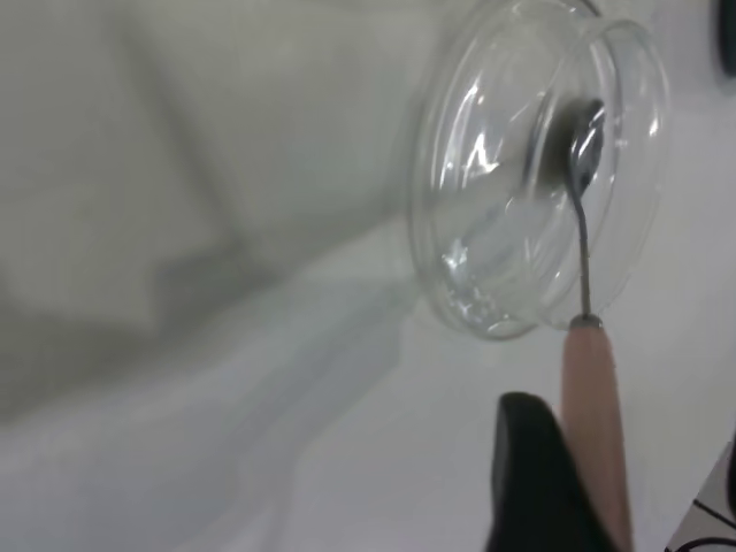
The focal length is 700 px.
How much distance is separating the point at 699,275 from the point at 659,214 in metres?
0.081

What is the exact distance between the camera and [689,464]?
445mm

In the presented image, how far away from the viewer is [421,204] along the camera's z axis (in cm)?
16.7

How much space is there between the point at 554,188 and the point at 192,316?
5.07 inches

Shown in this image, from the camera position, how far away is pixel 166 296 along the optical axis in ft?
0.400

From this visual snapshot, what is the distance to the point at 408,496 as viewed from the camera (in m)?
0.200

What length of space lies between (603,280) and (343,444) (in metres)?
0.137

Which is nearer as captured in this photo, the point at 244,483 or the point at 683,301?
the point at 244,483

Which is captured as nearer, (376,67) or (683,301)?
(376,67)

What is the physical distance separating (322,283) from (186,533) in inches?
2.23

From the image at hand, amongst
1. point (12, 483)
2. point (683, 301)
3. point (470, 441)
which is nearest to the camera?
point (12, 483)

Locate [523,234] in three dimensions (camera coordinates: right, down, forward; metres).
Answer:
(0.043, -0.015, 0.207)

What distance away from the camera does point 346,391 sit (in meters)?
0.167

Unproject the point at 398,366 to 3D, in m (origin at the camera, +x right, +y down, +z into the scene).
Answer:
(0.006, 0.021, 0.180)

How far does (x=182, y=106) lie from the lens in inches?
4.54

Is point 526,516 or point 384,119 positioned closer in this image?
point 526,516

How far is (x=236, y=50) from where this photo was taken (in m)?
0.120

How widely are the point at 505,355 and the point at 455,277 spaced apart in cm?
4.7

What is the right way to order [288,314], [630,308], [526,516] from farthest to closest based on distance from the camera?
[630,308], [288,314], [526,516]

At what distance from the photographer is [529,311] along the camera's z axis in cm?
22.6

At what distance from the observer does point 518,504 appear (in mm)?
90

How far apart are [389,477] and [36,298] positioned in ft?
0.369

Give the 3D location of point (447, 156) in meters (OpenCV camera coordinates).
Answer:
(0.017, -0.031, 0.170)
